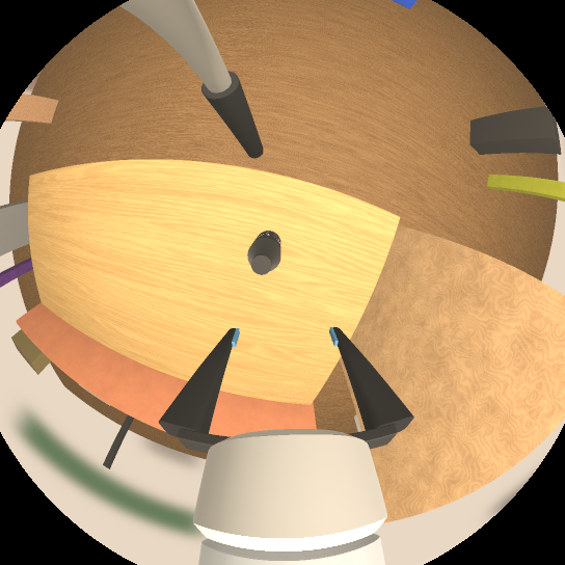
### Tell me if the bottle at x=267, y=248 is nearer to the camera than 20 centimeters. Yes or no?
no

### So is the surface at x=89, y=355 further from the camera than 100 centimeters, would you say? Yes or no?
no

### How far back from the lens is the surface at x=93, y=156?
about 78.1 centimeters

### How far away from the viewer does the surface at x=190, y=155 sit?
about 88.3 centimeters

### Find the distance between the surface at x=413, y=291 and the camera.
about 57.9 centimeters

### How far is the surface at x=89, y=355 to the bottle at x=267, y=248?
about 87.0 centimeters

